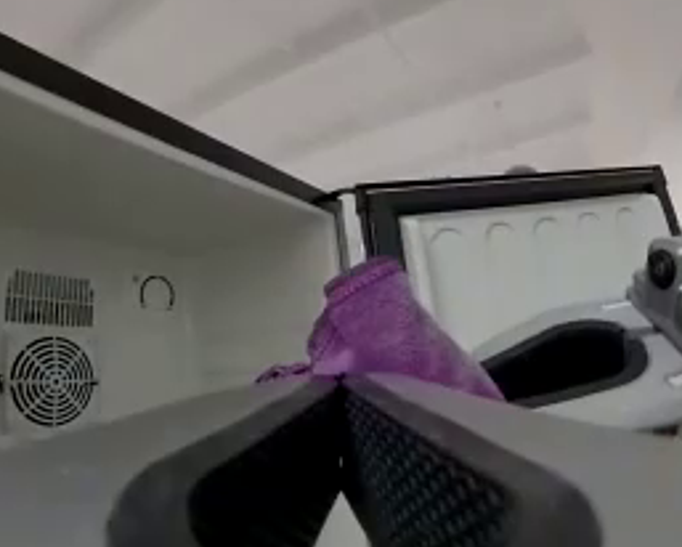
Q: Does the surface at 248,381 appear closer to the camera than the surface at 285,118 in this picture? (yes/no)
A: yes
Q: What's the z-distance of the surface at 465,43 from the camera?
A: roughly 2578 mm
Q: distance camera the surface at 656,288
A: roughly 160 mm
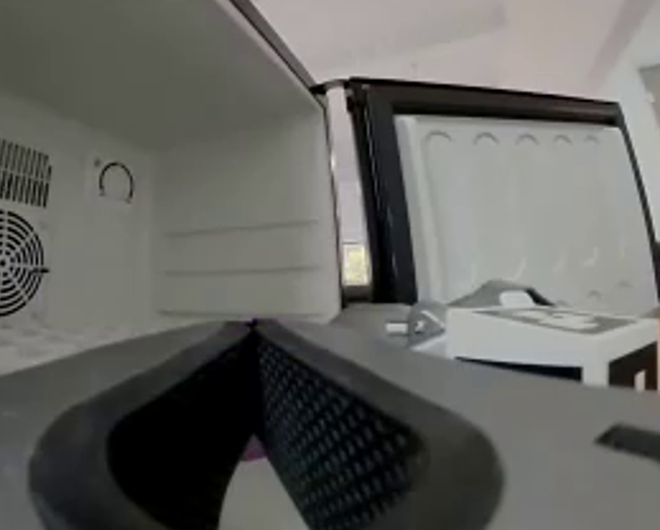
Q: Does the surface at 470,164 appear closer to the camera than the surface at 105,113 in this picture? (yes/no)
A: no
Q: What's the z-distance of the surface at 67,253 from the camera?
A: roughly 294 mm
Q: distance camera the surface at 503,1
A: roughly 2514 mm
